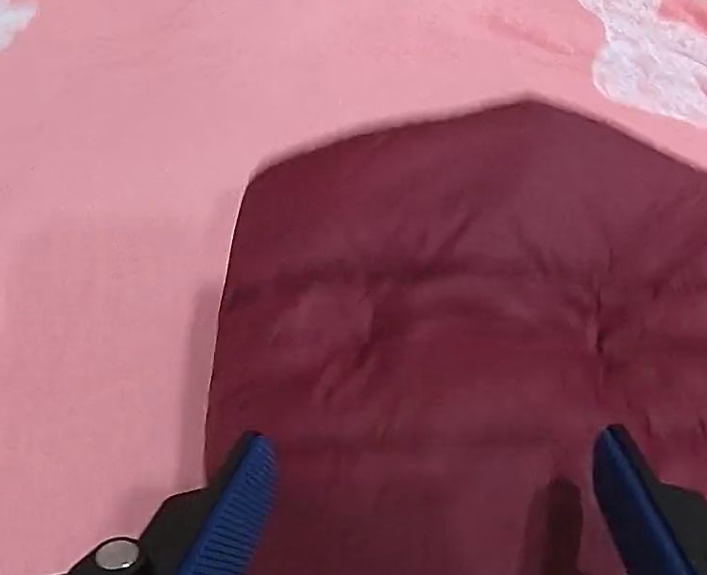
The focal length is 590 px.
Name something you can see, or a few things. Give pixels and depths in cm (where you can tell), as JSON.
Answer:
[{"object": "folded maroon quilted puffer jacket", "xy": [555, 329]}, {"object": "pink blanket", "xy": [3, 234], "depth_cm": 26.7}]

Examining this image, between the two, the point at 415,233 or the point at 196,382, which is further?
the point at 196,382

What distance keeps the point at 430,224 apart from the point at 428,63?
267 mm

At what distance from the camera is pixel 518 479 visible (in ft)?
0.381

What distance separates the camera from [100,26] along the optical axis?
396 millimetres

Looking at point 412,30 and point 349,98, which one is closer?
point 349,98

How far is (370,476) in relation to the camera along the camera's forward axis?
0.120 meters

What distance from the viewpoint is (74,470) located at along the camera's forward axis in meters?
0.197

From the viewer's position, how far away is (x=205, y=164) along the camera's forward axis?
30.8 centimetres

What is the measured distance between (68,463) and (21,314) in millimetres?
80

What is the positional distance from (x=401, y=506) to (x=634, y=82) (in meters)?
0.414

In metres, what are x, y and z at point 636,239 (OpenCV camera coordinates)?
(0.081, -0.014, 0.154)

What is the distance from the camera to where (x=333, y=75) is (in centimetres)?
36.7

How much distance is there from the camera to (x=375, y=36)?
0.400 metres

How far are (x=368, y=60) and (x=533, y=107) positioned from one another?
228mm

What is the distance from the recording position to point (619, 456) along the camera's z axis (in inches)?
3.72

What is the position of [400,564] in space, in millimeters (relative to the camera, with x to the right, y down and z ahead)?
(8, 55, 107)
